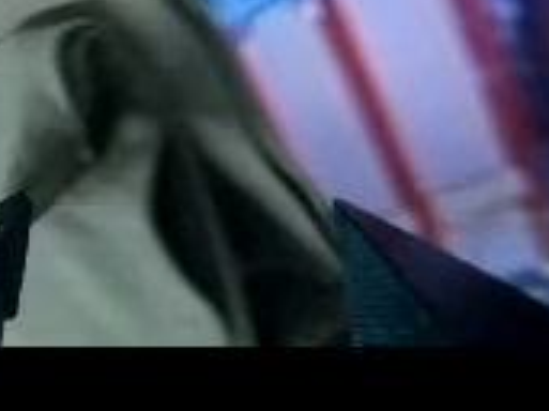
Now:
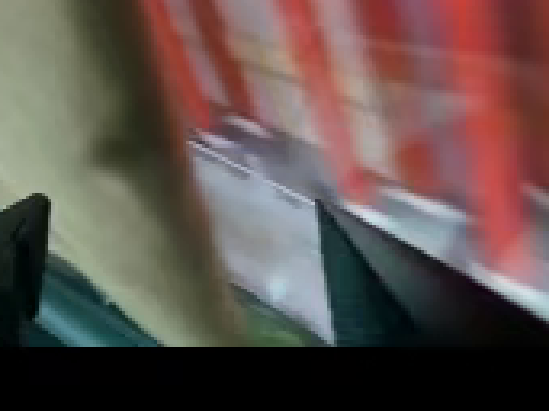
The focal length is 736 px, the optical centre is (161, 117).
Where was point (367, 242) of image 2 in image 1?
on the gripper
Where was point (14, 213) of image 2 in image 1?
on the gripper
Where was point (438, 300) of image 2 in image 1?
on the gripper
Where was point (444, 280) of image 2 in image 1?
on the gripper
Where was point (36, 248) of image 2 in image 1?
on the gripper
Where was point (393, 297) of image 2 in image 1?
on the gripper
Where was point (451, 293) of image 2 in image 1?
on the gripper
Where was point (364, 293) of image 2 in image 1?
on the gripper
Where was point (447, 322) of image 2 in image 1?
on the gripper
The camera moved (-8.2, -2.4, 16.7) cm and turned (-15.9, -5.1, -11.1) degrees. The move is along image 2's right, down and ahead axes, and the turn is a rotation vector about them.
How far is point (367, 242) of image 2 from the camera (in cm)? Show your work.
Match in image 1: it moves with the camera, so can't triangulate
Estimated depth ≈ 13.8 cm
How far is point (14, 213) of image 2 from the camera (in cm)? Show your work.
Match in image 1: it moves with the camera, so can't triangulate
Estimated depth ≈ 15.2 cm
